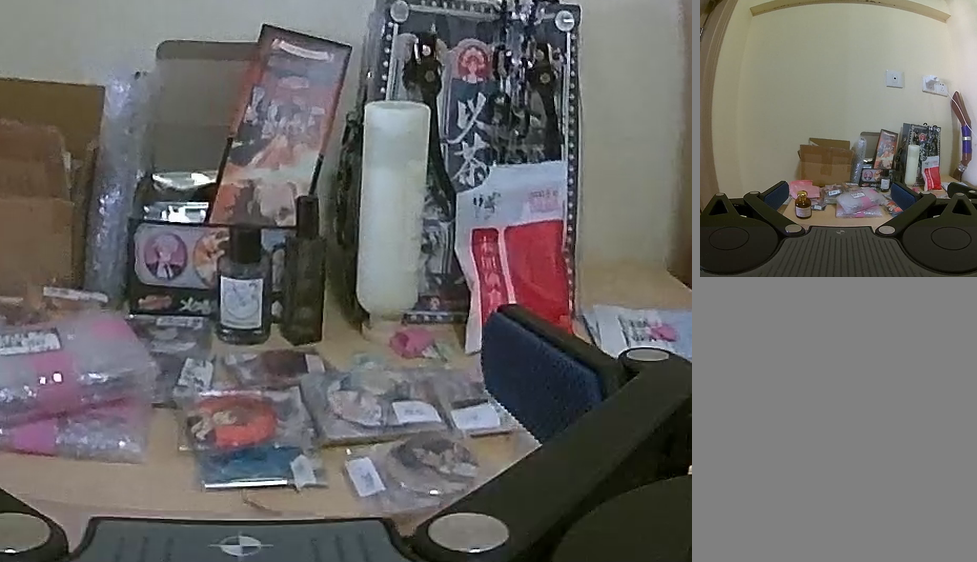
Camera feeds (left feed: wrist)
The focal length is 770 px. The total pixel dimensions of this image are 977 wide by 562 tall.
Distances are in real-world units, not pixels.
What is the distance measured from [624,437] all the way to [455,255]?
1.761ft

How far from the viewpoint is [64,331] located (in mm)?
447

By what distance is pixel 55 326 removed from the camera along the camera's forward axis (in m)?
0.449

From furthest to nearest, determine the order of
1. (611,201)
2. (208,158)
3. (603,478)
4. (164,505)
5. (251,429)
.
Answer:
(611,201) > (208,158) > (251,429) > (164,505) > (603,478)

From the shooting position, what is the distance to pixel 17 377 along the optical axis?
414mm

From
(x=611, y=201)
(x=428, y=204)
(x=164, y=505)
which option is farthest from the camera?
(x=611, y=201)

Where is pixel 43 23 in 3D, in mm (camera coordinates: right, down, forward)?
(-279, -233, 658)

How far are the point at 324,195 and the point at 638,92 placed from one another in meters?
0.340

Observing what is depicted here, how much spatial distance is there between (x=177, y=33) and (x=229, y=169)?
0.137 metres

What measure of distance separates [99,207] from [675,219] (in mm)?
584

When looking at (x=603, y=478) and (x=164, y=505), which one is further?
(x=164, y=505)

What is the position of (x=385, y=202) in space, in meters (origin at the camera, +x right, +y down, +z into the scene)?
(0.029, -0.057, 0.579)

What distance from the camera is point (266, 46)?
0.678m

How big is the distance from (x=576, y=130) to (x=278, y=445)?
0.361 meters

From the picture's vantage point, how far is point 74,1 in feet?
2.145

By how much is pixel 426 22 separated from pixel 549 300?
0.237 m

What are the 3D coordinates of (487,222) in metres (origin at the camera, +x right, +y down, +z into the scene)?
(0.112, -0.044, 0.614)

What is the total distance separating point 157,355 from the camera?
0.551 metres

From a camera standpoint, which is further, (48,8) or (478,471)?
(48,8)

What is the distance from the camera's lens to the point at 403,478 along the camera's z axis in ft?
1.412

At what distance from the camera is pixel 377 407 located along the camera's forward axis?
487mm

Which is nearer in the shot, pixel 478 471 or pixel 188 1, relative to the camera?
pixel 478 471

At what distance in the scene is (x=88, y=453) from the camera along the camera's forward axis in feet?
1.406
